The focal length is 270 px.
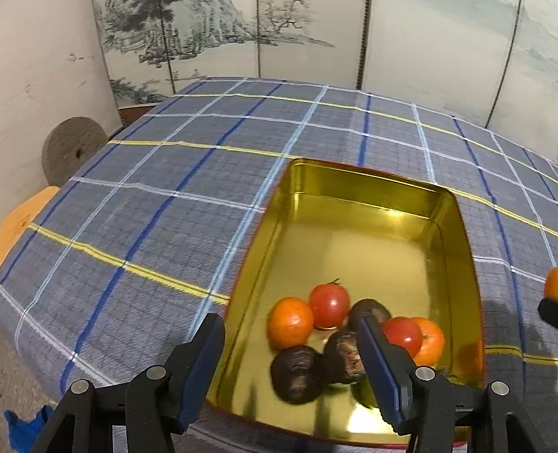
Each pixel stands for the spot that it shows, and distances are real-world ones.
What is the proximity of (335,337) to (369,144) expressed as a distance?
320 millimetres

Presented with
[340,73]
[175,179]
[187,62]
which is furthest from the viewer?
[187,62]

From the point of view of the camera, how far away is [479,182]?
33.3 centimetres

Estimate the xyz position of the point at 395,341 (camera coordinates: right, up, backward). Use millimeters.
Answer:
(69, -67, -140)

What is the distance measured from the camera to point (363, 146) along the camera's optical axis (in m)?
0.380

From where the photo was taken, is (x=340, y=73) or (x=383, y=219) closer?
(x=383, y=219)

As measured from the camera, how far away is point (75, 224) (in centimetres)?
28.5

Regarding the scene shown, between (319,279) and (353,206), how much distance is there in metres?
0.100

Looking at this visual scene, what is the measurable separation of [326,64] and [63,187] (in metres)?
0.898

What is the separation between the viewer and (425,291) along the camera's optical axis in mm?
217

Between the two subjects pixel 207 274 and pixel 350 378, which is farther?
pixel 207 274

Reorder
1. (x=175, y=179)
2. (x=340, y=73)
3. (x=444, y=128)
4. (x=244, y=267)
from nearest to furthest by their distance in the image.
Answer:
(x=244, y=267) → (x=175, y=179) → (x=444, y=128) → (x=340, y=73)

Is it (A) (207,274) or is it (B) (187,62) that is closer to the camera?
(A) (207,274)

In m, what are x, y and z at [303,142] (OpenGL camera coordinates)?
(0.035, 0.123, -0.386)

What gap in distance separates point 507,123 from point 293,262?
3.277ft

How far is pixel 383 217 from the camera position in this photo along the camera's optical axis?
0.914 ft

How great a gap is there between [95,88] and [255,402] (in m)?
1.821

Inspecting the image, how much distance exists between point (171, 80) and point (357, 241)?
1395mm

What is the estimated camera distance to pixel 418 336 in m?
0.141

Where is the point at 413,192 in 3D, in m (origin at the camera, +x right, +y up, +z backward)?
(0.139, 0.037, -0.258)

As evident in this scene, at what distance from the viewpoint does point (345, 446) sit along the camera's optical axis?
0.439ft

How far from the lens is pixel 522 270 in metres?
0.225

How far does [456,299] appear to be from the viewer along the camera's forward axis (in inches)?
7.54
